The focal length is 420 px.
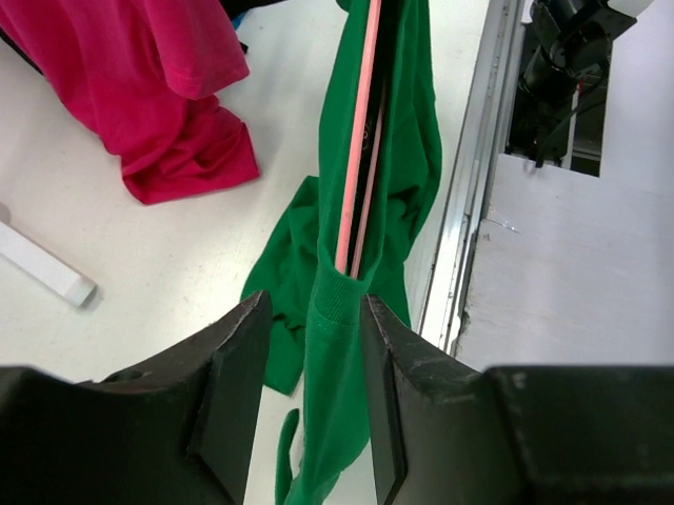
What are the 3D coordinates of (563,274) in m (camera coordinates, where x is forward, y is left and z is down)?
(0.453, -0.260, 0.020)

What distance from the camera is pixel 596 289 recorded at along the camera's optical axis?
1.467 feet

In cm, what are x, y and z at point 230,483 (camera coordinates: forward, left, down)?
(9.2, 2.2, 5.1)

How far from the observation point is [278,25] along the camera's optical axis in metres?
0.577

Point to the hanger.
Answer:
[357, 158]

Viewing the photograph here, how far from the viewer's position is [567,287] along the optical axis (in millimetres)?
449

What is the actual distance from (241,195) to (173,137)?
10.0cm

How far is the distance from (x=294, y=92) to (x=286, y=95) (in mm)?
11

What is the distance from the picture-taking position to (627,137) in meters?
0.504

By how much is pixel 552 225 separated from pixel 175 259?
0.436 m

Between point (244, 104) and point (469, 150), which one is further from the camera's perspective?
point (244, 104)

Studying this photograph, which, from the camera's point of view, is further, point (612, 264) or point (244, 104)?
point (244, 104)

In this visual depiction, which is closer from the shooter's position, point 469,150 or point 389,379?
point 389,379

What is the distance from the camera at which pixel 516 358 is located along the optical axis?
1.403 ft

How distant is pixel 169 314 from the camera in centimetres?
45.9

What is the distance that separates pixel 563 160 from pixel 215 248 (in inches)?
16.96

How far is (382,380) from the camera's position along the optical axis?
79mm

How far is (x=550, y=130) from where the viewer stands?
501mm
